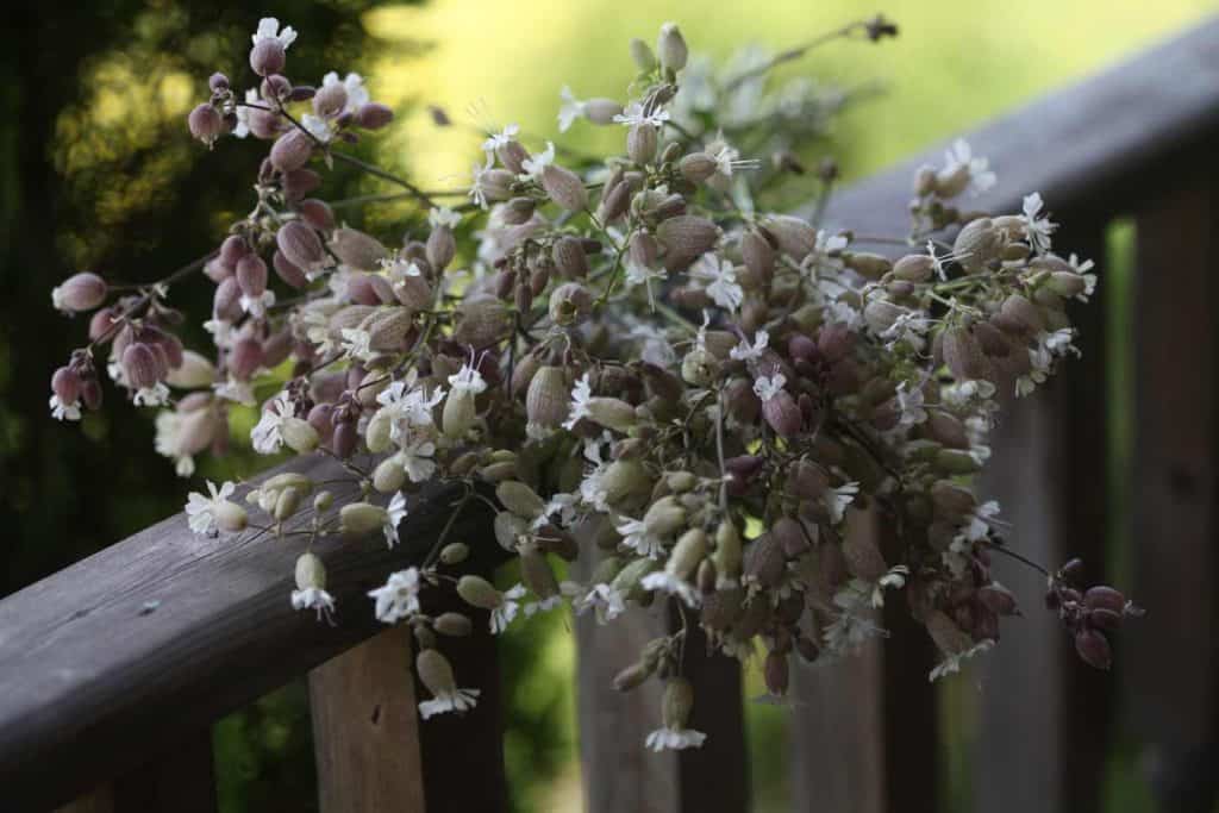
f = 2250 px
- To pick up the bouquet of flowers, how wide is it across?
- 10.6 inches
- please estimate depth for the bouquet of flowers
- 24.7 inches
